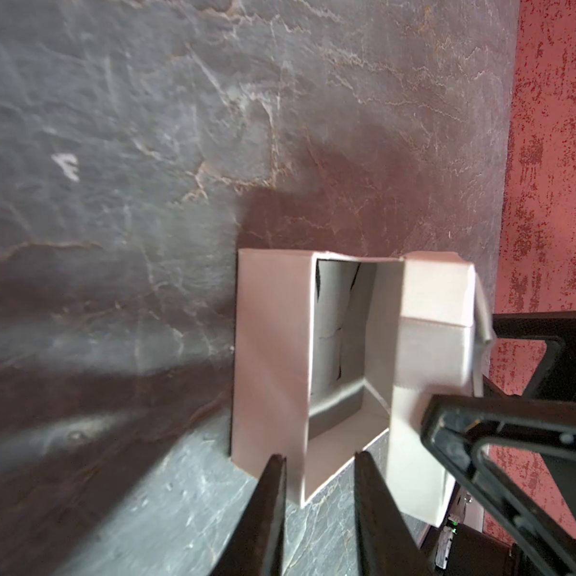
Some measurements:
**Question:** Report the distance the lid at (433,344) lies ahead of the fingertips along the gripper's heading. (Unit: millimeters) Answer in JSON.
**Answer:** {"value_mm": 13}

**Question:** Looking at the gripper, is the lid at (433,344) off to its left or its right? Answer in JSON.
**Answer:** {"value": "right"}

**Question:** How far above or below the gripper's pointing line does the lid at (433,344) sit in the in-hand camera (millimeters)? Answer in JSON. Count down as positive.
**Answer:** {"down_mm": -33}

